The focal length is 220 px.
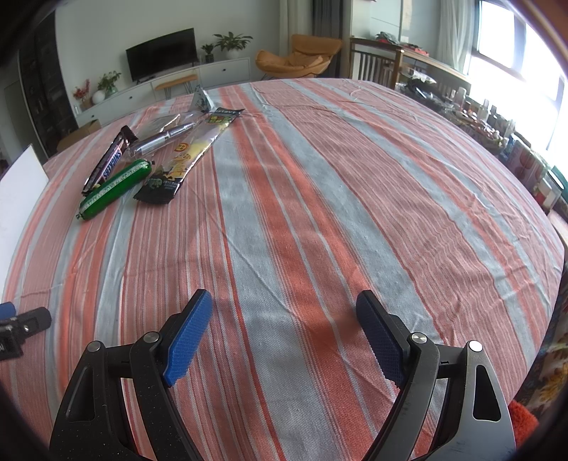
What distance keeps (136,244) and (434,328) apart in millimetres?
221

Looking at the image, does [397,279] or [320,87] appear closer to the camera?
[397,279]

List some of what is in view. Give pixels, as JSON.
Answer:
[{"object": "window", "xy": [511, 53]}]

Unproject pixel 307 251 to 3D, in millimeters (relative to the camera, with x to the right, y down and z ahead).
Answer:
(17, 11, 142)

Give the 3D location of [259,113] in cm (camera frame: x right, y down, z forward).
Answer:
(-3.3, -18.8, 30.1)

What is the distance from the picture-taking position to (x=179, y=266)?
13.5 centimetres

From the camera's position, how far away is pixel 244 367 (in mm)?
97

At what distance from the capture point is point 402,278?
126mm

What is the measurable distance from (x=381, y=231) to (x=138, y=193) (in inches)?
8.52

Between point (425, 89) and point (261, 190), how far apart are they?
879mm

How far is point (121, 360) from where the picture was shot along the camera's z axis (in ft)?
0.183

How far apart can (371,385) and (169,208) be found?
0.638 feet

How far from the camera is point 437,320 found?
0.344ft

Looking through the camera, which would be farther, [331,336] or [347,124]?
[347,124]

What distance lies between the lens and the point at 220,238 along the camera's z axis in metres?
0.150

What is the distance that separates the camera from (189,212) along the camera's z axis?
167 mm

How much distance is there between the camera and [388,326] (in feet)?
0.252

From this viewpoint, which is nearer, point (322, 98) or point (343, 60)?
point (322, 98)
